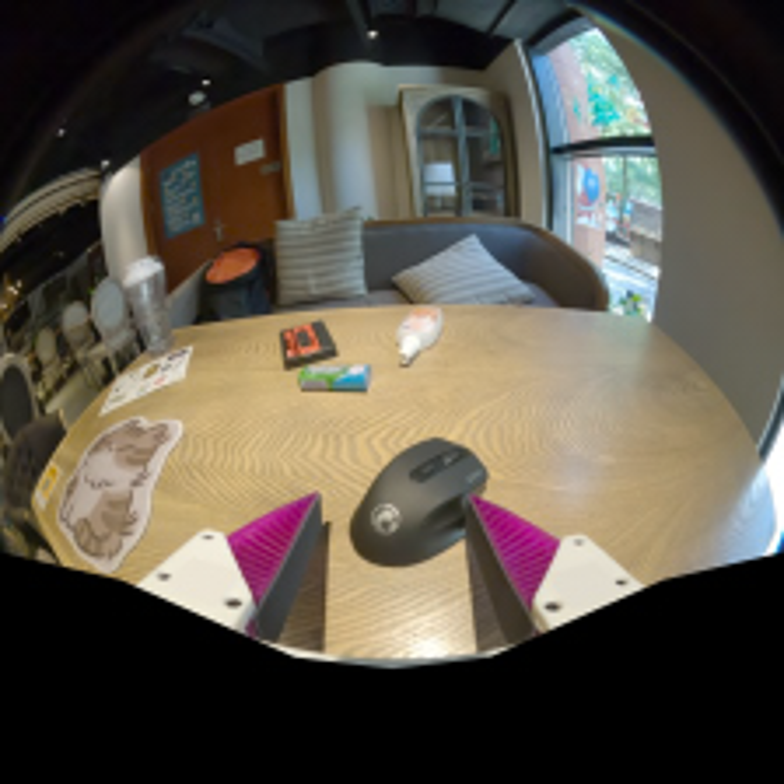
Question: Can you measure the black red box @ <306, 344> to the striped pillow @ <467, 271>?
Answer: Approx. 92.6 cm.

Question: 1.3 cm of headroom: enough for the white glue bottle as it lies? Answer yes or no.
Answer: No.

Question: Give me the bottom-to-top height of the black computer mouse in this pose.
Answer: Approx. 3.8 cm.

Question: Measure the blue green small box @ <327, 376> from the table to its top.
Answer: Approx. 2.3 cm.

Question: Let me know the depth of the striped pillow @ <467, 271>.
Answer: Approx. 114.9 cm.

